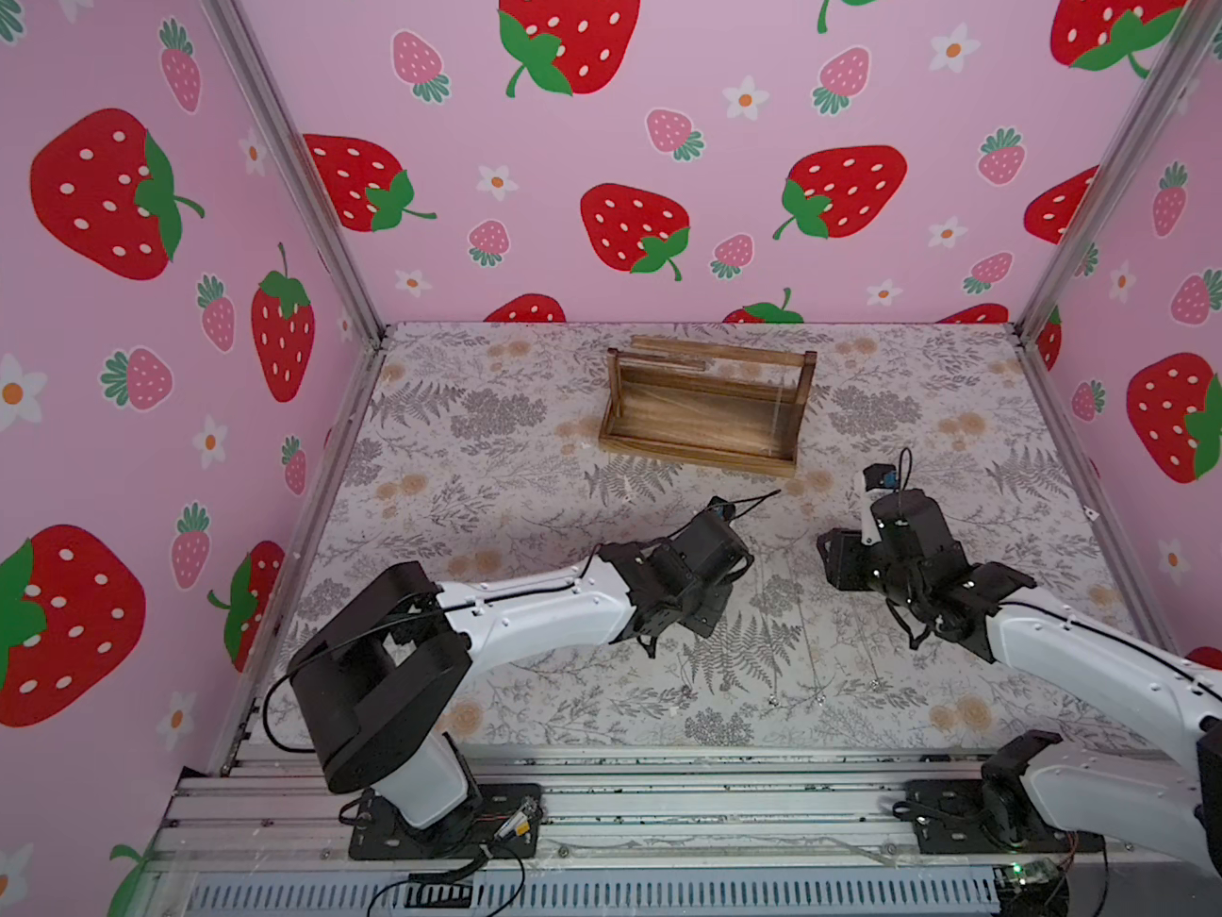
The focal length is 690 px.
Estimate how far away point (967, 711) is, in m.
0.832
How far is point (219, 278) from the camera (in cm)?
84.9
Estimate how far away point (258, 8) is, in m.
0.848
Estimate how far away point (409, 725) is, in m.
0.446
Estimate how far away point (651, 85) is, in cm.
94.9
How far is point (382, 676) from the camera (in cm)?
47.7
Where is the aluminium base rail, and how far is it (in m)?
(572, 835), 0.751 m
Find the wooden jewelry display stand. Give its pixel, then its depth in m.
(670, 397), 1.136 m
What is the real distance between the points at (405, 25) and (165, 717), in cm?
87.0
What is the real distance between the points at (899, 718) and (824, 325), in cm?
66.2
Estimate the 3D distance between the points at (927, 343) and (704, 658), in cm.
69.1
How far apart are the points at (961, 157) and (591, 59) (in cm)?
55.7
